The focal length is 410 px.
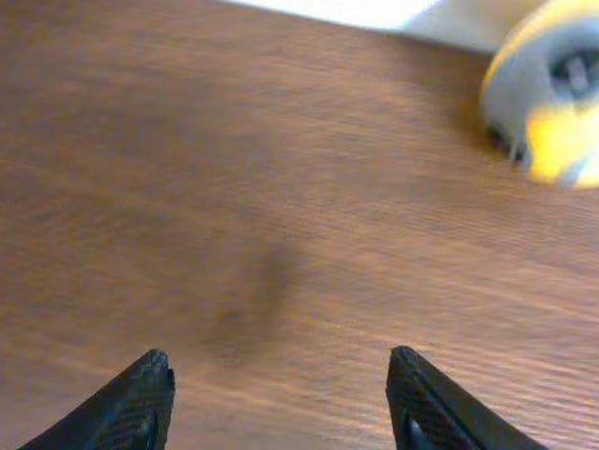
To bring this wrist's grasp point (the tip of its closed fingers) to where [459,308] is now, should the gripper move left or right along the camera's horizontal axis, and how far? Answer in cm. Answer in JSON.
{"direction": "right", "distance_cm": 6.0}

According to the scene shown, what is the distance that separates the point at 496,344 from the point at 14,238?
0.171 meters

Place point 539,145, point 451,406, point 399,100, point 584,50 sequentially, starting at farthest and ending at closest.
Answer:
point 399,100 → point 539,145 → point 584,50 → point 451,406

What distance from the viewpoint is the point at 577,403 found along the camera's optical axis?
5.41 inches

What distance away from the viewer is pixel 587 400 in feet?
0.452

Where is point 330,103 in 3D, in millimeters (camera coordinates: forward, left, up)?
(161, -12, 48)

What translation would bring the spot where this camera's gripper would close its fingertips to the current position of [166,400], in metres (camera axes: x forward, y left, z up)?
(-0.002, 0.026, -0.007)

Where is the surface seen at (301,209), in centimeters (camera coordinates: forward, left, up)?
(14.8, -0.1, 0.6)

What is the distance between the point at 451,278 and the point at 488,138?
0.195ft

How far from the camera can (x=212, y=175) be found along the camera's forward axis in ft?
0.489

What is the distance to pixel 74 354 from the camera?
0.129 meters

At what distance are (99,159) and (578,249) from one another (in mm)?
180

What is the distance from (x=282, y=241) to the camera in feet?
0.473

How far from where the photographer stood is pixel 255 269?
14.1 centimetres

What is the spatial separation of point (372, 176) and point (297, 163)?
29 millimetres

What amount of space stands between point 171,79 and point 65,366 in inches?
4.38

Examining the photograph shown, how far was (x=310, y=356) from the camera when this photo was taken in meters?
0.135

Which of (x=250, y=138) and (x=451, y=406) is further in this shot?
(x=250, y=138)

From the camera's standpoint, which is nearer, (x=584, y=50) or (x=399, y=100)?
(x=584, y=50)

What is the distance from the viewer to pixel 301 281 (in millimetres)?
141

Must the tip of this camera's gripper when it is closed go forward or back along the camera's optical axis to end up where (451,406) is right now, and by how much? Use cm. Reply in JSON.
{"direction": "back", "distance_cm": 2.9}

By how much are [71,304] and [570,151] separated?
0.174 metres

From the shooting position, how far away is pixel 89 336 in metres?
0.131

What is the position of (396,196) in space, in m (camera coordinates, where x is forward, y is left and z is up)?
(0.152, -0.036, 0.010)

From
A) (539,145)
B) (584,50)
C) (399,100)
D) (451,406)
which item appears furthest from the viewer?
(399,100)

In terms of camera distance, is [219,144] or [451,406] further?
[219,144]

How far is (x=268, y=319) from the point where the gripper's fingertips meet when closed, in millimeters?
42
